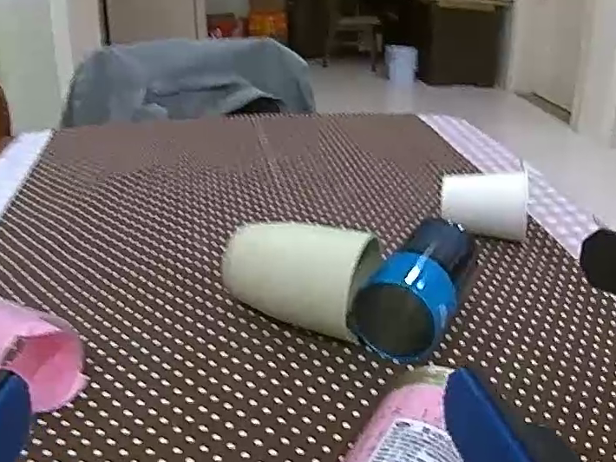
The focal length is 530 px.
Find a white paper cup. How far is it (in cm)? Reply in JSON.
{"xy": [486, 202], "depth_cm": 47.7}
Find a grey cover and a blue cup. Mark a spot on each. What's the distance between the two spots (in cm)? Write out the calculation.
Grey cover: pixel (187, 77), depth: about 107.0 cm
Blue cup: pixel (413, 299), depth: about 33.5 cm
Difference across the image: about 41.2 cm
Depth difference = 107.0 - 33.5 = 73.5 cm
Distance = sqrt(difference across the image^2 + depth difference^2) = sqrt(41.2^2 + 73.5^2) = 84.3 cm
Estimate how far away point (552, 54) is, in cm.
345.2
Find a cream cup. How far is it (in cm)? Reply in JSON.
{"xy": [300, 280], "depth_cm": 36.5}
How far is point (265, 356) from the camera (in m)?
0.375
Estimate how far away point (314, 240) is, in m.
0.375
